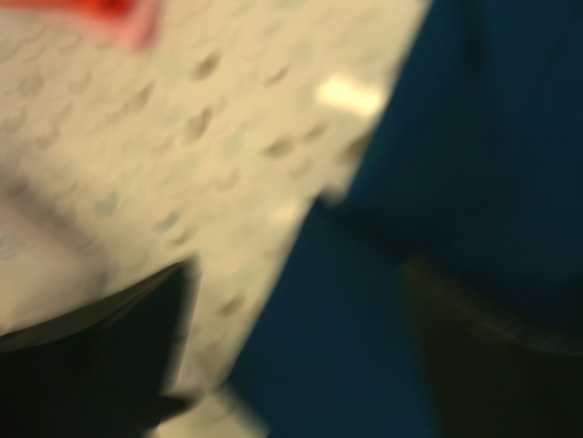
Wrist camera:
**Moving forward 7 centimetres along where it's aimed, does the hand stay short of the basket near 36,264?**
Yes.

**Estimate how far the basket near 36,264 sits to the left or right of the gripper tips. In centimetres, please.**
23.5 centimetres left.

